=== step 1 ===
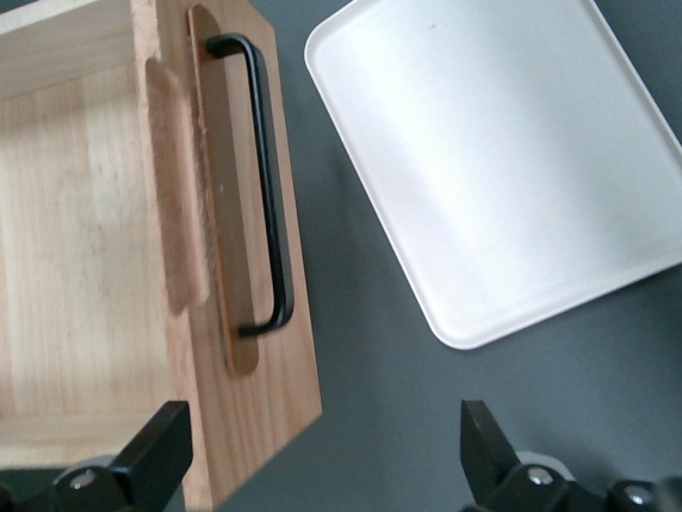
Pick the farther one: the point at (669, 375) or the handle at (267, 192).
the point at (669, 375)
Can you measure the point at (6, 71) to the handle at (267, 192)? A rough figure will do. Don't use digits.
twenty-seven centimetres
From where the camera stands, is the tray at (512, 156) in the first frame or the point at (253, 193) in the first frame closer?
the point at (253, 193) in the first frame
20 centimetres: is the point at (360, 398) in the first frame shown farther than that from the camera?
yep
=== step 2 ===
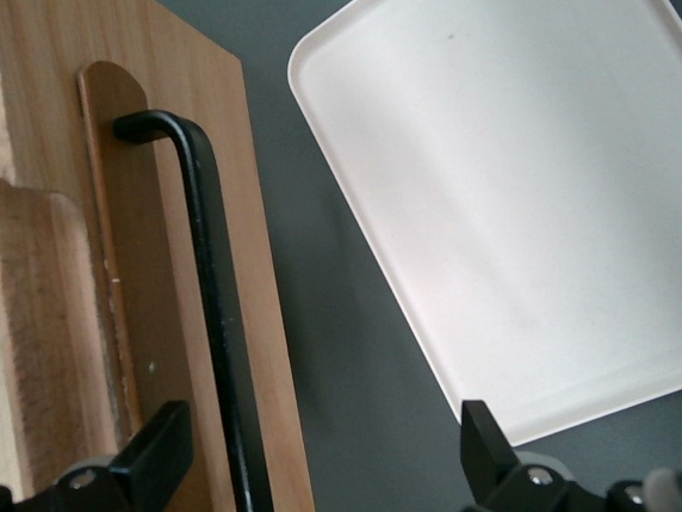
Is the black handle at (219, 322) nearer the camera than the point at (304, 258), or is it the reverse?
the black handle at (219, 322)
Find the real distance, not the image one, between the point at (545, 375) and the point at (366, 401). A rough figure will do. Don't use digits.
fifteen centimetres
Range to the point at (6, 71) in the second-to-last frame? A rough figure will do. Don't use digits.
thirty-five centimetres
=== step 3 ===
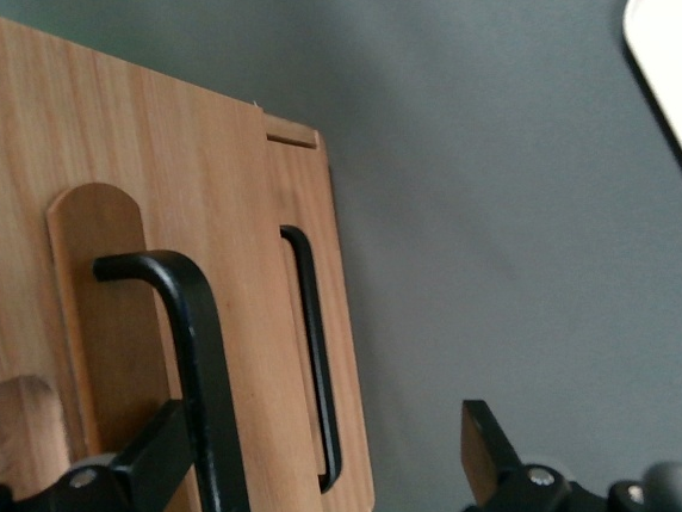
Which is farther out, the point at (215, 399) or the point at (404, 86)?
the point at (404, 86)
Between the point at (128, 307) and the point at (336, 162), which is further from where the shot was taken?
the point at (336, 162)
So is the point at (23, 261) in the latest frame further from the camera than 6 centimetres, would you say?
yep
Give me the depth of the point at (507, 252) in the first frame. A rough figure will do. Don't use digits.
forty-five centimetres
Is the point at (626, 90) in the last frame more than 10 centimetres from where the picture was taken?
yep
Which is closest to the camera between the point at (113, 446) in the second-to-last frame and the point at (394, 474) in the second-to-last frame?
the point at (113, 446) in the second-to-last frame
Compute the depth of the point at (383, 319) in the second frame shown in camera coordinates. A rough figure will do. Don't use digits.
forty centimetres
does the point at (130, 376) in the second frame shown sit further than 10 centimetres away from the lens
yep
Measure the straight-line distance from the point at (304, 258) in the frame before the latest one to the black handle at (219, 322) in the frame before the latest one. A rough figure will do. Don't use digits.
twenty-eight centimetres
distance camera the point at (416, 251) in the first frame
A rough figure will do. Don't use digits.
forty-eight centimetres
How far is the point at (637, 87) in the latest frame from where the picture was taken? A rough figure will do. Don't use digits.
thirty centimetres
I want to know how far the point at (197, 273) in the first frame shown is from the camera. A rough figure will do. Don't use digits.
twenty-three centimetres
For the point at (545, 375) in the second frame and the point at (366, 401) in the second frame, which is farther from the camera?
the point at (366, 401) in the second frame
